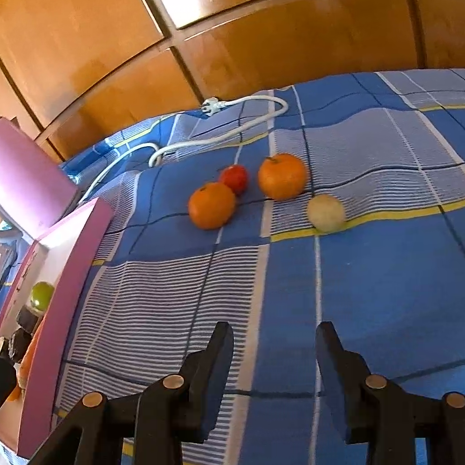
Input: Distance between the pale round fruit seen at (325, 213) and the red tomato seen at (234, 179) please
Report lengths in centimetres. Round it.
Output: 10cm
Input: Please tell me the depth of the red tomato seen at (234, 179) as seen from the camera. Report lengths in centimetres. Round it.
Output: 24cm
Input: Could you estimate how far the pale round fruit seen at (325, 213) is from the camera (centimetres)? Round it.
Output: 17cm
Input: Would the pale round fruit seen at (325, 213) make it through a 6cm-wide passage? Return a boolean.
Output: true
